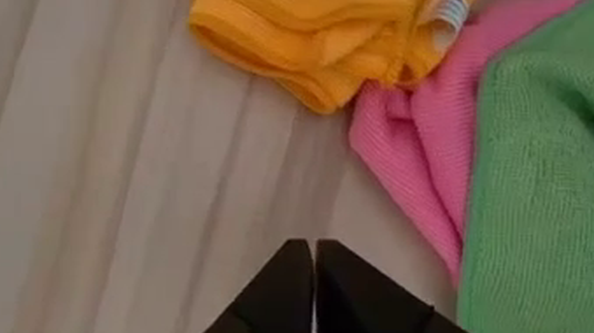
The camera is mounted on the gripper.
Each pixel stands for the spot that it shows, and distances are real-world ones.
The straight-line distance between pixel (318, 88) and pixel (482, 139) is 6.7 centimetres.
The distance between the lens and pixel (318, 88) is 23.0 centimetres.
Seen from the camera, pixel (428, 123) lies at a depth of 22.9 centimetres.
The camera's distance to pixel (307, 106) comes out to 24.3 centimetres.
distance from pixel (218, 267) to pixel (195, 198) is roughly 3.0 centimetres
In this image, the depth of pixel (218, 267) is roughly 23.8 centimetres.
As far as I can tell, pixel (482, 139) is 22.2 centimetres from the camera.
